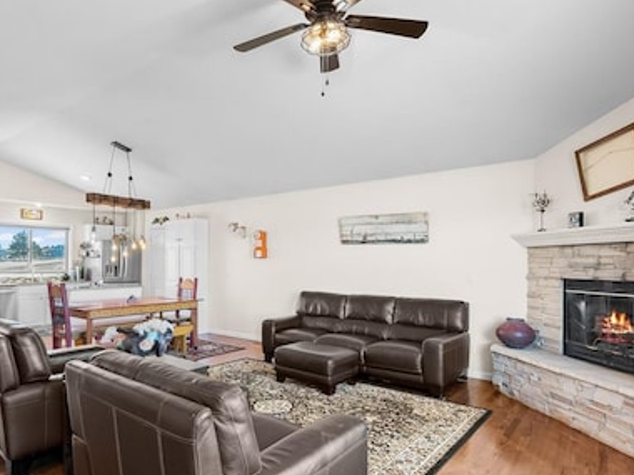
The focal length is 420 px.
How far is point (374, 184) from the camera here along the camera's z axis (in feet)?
19.2

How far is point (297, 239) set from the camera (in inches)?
258

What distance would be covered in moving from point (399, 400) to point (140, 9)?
3.83m

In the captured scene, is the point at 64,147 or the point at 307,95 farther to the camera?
the point at 64,147

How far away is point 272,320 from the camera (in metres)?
5.25

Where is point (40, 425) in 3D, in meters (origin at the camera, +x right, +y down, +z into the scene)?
(-1.73, 1.18, 2.38)

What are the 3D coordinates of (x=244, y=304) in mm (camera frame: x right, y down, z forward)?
(-1297, 1182, 7135)

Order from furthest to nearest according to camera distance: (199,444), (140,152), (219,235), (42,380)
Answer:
(219,235) → (140,152) → (42,380) → (199,444)

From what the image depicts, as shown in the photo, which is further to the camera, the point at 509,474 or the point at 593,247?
the point at 593,247

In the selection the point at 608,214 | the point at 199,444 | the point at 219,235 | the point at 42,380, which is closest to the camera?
the point at 199,444

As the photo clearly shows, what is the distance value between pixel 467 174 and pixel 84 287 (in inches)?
266

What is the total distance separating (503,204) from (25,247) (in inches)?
321

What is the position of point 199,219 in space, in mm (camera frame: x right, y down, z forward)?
(-2203, -311, 7591)

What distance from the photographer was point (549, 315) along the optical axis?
434 centimetres

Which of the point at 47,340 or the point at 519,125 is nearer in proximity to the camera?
the point at 519,125

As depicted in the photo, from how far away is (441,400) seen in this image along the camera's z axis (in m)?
3.96

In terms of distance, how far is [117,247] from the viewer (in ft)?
17.8

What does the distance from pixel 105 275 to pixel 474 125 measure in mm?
7313

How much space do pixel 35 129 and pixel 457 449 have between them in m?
6.44

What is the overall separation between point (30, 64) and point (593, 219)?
5.15 meters

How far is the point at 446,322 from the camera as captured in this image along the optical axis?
4734mm

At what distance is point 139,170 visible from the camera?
672 centimetres

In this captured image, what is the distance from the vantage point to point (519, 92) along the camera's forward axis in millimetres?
3811
